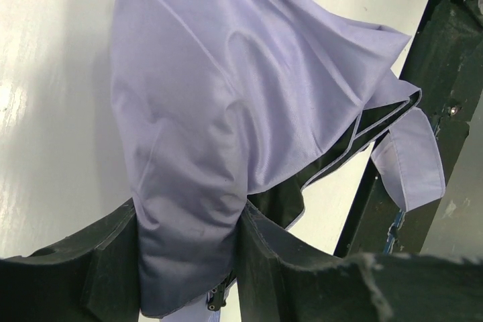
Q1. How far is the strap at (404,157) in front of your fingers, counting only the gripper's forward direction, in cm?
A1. 9.0

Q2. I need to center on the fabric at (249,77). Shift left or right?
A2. right

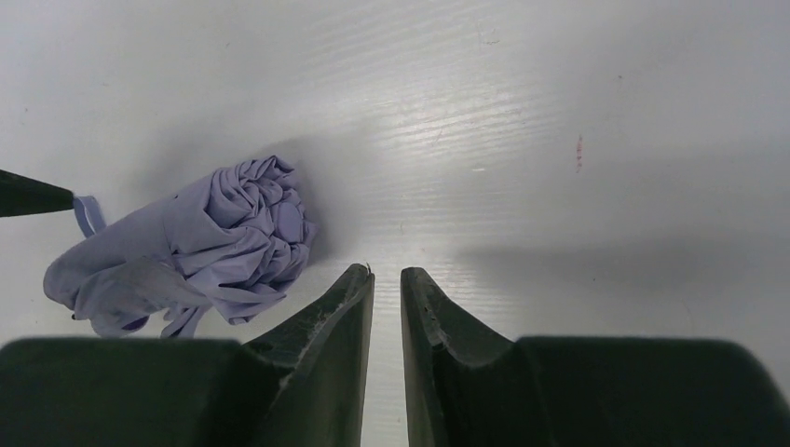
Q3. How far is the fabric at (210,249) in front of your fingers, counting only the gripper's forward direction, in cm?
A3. 3.3

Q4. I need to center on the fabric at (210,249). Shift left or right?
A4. left

